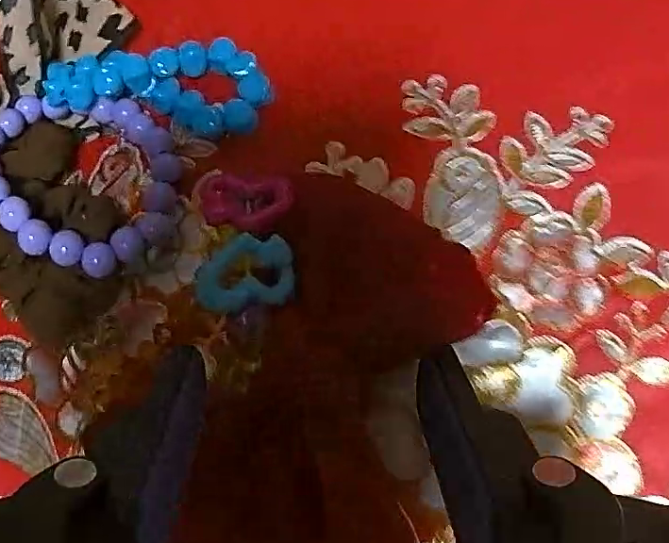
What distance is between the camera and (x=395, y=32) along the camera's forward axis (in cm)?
15.9

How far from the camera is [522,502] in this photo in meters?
0.077

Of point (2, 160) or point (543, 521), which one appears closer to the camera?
point (543, 521)

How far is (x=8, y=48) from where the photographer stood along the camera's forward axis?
0.157 metres

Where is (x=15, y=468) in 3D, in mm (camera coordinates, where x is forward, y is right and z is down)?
(154, -97, 64)

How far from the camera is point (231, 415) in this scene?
0.467 feet

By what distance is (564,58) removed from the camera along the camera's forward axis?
0.146 metres

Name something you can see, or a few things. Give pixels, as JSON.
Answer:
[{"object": "blue bracelet", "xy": [160, 91]}, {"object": "purple bracelet", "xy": [68, 194]}]

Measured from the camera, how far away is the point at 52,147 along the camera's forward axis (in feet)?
0.504

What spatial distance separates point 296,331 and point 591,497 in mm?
77

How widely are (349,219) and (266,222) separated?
0.064ft

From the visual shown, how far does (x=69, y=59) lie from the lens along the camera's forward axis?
0.537ft

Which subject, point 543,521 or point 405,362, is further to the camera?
point 405,362

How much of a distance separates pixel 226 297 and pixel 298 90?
0.223 feet

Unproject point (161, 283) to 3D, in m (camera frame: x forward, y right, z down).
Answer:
(0.156, -0.048, 0.004)

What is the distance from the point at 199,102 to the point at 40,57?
56 millimetres

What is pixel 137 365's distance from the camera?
0.153 meters

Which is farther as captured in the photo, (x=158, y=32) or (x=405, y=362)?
(x=158, y=32)
